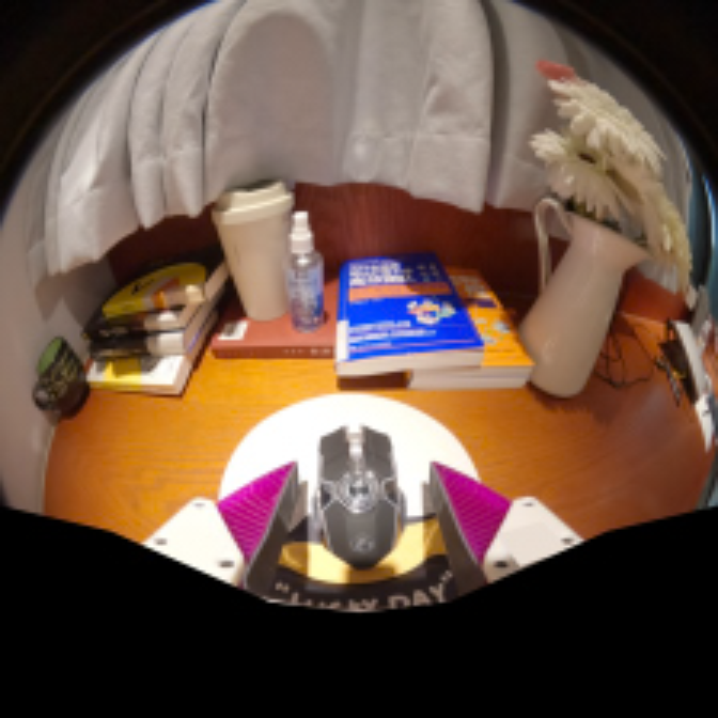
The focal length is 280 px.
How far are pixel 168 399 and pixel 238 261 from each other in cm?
18.5

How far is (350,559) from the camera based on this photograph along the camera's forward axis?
15.9 cm

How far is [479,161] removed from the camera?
0.561ft

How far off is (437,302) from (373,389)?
124mm

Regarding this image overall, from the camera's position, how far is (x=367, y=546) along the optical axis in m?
0.160

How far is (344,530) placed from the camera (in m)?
0.166

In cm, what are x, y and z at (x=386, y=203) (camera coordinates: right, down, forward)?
(3.7, -21.7, 35.0)

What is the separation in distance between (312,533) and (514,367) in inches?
10.31

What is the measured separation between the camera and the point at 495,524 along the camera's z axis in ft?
0.282

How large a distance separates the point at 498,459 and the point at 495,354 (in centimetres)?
11.6

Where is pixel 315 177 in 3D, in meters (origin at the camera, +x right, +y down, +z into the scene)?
(-0.050, -0.206, 0.271)

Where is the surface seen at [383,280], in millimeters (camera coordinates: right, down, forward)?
(30, -101, 356)

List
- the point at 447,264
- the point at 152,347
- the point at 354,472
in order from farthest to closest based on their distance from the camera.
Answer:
the point at 447,264, the point at 152,347, the point at 354,472

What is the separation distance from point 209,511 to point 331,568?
0.425 ft

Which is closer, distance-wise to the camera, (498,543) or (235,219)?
(498,543)

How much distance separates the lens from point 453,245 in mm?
398

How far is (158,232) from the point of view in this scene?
335mm

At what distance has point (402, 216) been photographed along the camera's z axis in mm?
365

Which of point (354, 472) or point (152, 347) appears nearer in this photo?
point (354, 472)

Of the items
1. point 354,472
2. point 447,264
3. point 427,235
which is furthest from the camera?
point 447,264

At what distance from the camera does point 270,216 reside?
24.3 cm

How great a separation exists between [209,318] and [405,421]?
286 millimetres

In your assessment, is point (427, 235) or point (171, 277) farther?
point (427, 235)
